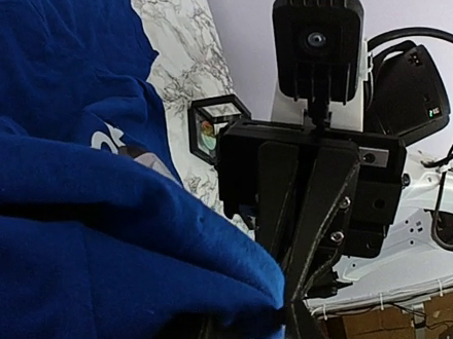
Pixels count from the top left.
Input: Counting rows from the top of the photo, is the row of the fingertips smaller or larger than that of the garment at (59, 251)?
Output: larger
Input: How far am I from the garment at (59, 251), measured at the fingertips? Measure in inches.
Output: 2 inches
